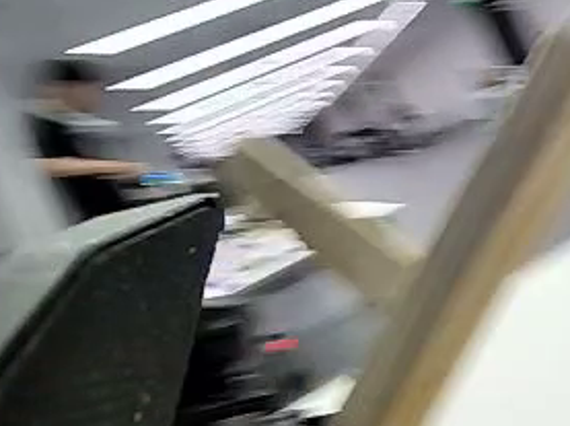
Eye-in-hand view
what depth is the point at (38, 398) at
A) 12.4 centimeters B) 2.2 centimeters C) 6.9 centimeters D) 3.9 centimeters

C)

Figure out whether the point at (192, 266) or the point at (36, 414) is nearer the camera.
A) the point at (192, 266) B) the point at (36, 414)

B)

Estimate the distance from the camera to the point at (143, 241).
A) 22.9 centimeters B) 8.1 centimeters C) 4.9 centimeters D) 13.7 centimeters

B)

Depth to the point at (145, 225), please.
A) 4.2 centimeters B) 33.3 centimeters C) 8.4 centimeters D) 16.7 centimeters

C)

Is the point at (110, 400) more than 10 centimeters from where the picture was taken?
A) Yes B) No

B)

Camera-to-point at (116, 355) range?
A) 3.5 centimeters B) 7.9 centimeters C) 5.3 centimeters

B)

